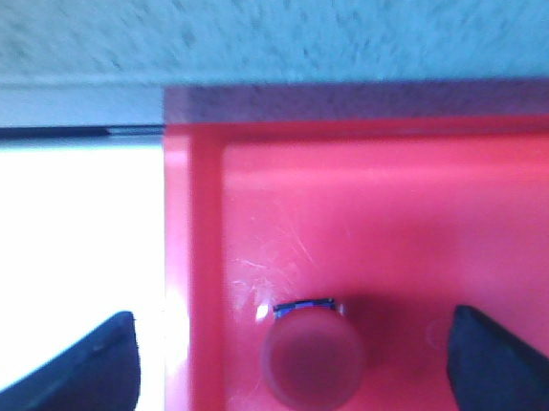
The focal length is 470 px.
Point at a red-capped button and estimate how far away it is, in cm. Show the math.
Location: (313, 359)
Endpoints: (261, 356), (363, 356)
Size in pixels = 363 - 261 = 102 px
Real size ≈ 3.6 cm
Distance from the camera = focal length * real size / size in pixels = 470 * 3.6 / 102 = 16.6 cm
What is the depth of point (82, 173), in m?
0.250
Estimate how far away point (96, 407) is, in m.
0.092
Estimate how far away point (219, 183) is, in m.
0.245
